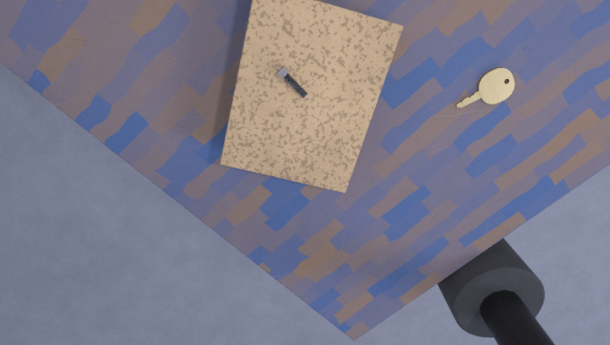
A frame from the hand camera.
the camera and the bolt near <291, 81> less than 60 cm apart?
Options: No | Yes
Yes
Of the key near <492, 88> and the surface at <287, 40>, which sits deeper in the scene?
Options: the surface at <287, 40> | the key near <492, 88>
the key near <492, 88>
Distance of the surface at <408, 130> from the lens?
Options: 13 cm | 33 cm | 8 cm | 21 cm
33 cm
In this picture, how far from the camera is the box near <331, 78>?
Options: 50 cm | 15 cm | 27 cm
27 cm
please estimate depth for the surface at <481, 143>
Options: 19 cm | 33 cm | 59 cm
33 cm
